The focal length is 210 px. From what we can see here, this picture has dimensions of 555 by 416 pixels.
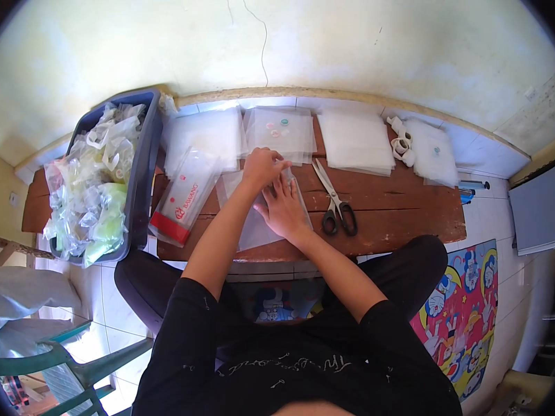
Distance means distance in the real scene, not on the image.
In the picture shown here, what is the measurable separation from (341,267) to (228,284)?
19.17 inches

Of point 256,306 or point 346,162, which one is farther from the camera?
point 256,306

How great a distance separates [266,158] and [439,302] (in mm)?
1031

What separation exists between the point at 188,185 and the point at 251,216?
18.5 centimetres

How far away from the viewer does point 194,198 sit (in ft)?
1.671

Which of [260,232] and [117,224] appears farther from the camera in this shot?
[260,232]

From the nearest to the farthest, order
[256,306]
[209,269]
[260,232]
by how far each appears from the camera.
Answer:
1. [209,269]
2. [260,232]
3. [256,306]

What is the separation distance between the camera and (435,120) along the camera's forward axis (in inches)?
23.68

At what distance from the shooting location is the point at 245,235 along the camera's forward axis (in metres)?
0.526

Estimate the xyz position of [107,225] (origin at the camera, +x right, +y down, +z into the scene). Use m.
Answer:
(-0.353, 0.033, 0.336)

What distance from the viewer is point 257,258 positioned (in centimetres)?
49.7

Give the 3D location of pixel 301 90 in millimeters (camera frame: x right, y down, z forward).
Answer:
(76, -360, 576)

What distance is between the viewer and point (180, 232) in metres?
0.489

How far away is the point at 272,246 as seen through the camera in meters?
0.502

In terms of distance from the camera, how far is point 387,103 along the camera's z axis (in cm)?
59.3

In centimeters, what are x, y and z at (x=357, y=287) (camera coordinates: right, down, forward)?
(14.4, 14.1, 34.2)

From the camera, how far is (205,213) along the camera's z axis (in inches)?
20.22

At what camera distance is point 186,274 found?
1.027ft

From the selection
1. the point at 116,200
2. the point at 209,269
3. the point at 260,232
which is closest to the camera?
the point at 209,269

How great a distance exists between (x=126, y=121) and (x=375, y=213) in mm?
727

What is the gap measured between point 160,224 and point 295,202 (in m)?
0.355

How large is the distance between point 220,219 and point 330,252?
223mm

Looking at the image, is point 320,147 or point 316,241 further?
point 320,147
